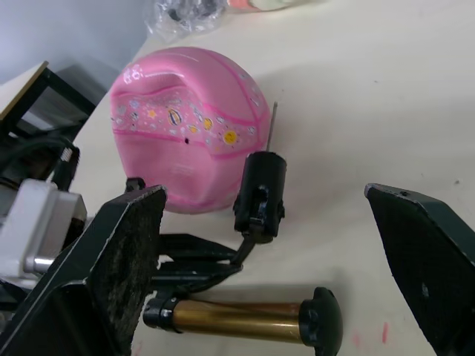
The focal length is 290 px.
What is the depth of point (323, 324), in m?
0.18
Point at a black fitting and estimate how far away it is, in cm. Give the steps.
Position in the image: (320, 322)
Edges: (298, 321), (341, 321)
Span in pixels = 341 - 298 = 43 px
Real span ~ 2.8 cm
Distance from the camera = focal length * real span / span in pixels = 290 * 2.8 / 43 = 18.9 cm
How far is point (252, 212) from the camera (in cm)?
12.7
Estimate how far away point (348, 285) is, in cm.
21.7
